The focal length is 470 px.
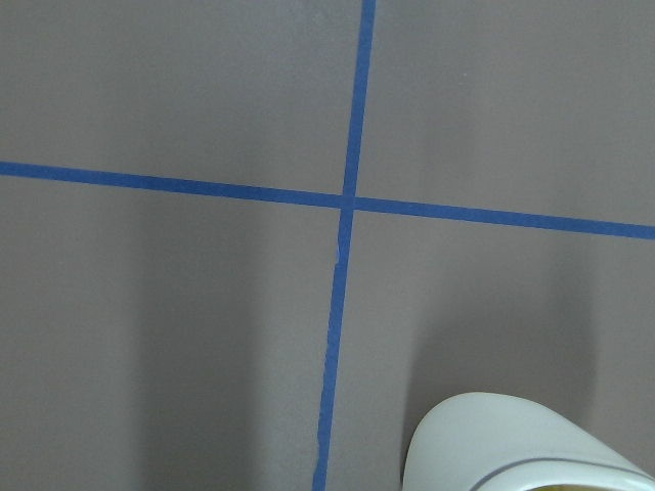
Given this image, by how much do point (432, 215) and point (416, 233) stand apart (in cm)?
1.8

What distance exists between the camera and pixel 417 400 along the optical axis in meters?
0.361

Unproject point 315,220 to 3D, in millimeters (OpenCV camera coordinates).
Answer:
(-10, -18, 355)

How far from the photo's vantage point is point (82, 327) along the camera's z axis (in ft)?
1.162

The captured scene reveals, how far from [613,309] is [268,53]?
12.80 inches

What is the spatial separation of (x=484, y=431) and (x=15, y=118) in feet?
1.280

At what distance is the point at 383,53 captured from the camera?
0.352 meters

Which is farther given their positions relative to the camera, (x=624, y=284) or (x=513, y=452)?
(x=624, y=284)

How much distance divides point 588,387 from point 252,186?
0.299 m

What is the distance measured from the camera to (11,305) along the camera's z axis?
352 millimetres

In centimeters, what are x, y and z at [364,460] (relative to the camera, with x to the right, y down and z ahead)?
(2.8, 16.6, 36.2)

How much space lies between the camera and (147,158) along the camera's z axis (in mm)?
351

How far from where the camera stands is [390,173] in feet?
1.164

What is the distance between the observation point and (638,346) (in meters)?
0.363

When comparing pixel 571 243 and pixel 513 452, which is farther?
pixel 571 243

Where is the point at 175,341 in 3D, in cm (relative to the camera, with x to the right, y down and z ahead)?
(-11.5, 7.3, 35.6)

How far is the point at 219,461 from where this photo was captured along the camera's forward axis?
1.180ft

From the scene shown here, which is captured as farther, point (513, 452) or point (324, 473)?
point (324, 473)

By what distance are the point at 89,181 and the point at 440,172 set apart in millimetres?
261

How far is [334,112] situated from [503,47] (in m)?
0.135

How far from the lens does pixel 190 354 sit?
0.356 m
